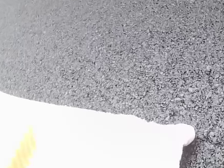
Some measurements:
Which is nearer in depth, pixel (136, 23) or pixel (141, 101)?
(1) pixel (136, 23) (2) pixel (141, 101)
2
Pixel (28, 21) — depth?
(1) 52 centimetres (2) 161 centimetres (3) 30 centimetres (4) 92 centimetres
3
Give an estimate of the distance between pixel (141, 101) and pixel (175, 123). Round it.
3 centimetres
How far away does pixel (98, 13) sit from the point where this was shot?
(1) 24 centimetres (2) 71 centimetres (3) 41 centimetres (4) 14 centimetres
1
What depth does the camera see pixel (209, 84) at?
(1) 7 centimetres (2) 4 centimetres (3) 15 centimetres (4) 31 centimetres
3
